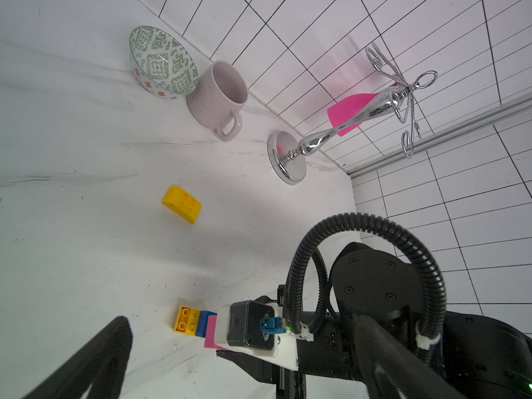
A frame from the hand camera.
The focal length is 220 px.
How far forward of the tool tip is the yellow lego brick @ (180, 201), along the tool axis, in cm? -> 26.1
Relative to my fingertips, how far to the side is the yellow lego brick @ (180, 201), in cm? -> left 9.5
